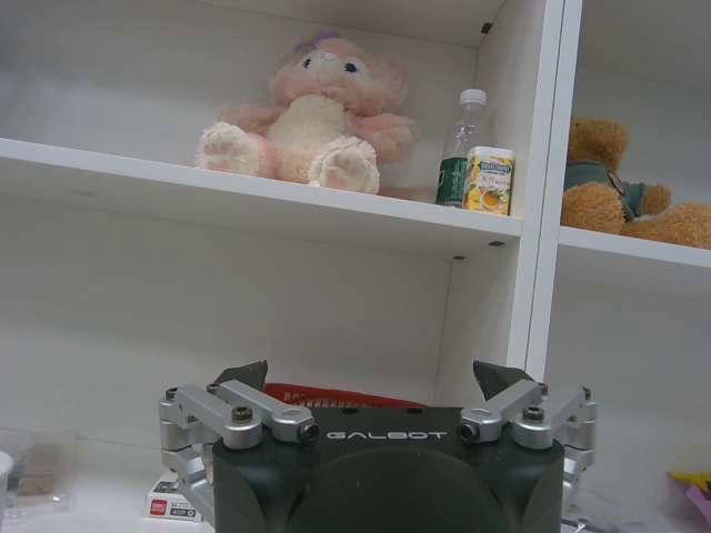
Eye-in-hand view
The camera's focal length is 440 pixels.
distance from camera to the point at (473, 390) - 486 millimeters.
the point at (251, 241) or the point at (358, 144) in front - The point at (358, 144).
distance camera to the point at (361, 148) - 439 millimeters.
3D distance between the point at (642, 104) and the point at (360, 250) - 517 millimeters.
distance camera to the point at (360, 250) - 649 millimeters.
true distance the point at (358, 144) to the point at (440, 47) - 359 millimeters.
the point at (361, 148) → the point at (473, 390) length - 291 millimeters.
